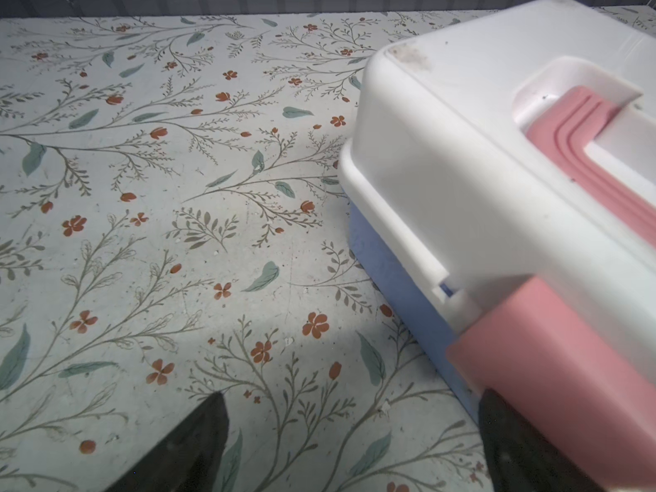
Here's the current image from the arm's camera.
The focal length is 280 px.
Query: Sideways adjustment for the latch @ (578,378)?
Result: right: 5.6 centimetres
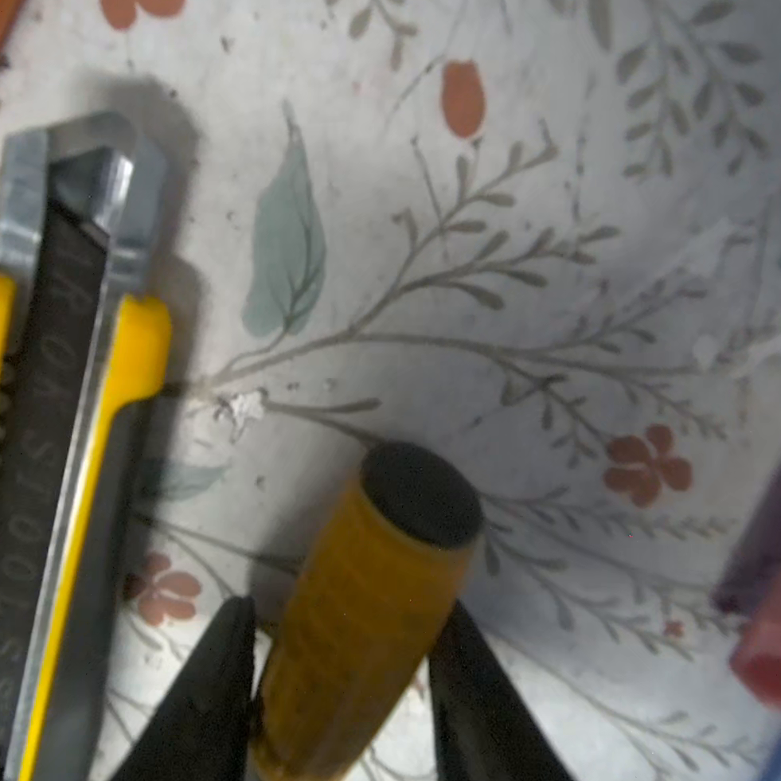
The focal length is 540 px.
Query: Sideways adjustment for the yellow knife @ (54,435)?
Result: left: 4.1 centimetres
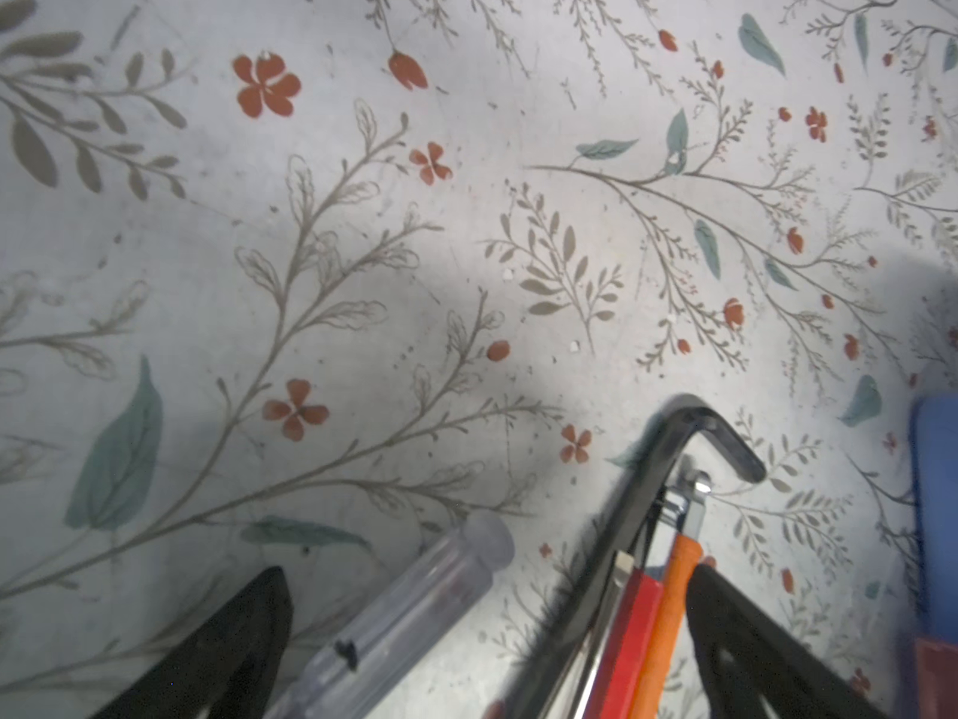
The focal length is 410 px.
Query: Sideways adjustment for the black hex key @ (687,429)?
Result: right: 7.1 centimetres
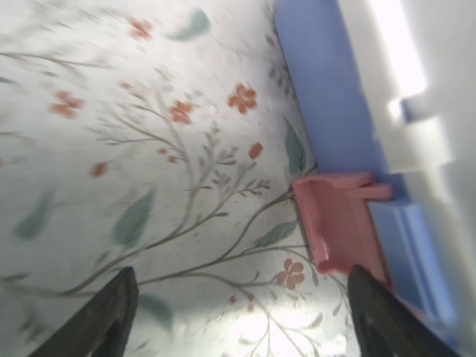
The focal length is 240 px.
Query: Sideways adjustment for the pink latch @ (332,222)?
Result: right: 4.6 centimetres
